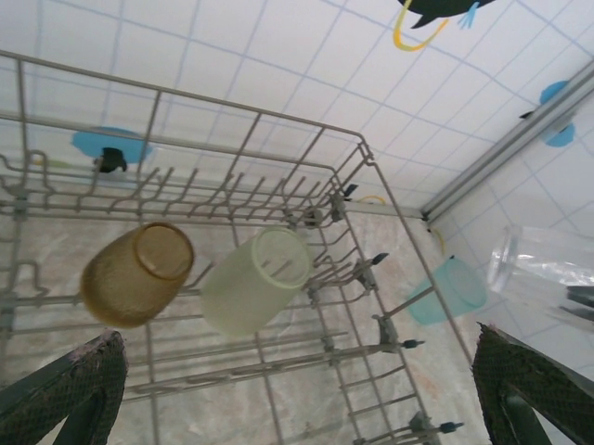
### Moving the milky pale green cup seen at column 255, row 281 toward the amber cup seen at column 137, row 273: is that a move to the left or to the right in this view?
left

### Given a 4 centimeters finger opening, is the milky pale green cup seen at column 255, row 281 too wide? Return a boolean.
true

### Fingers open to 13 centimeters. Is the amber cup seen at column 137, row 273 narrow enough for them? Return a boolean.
true

